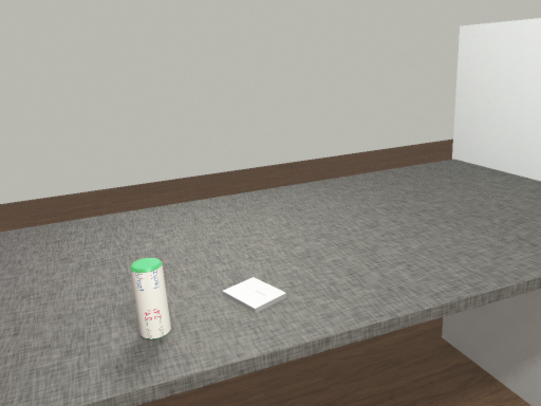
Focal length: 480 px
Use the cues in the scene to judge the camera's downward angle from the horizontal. Roughly 18°
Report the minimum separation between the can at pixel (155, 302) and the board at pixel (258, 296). Roughly 13.5cm
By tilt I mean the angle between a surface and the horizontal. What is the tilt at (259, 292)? Roughly 0°
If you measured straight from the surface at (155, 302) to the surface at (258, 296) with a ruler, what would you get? Roughly 21.0cm
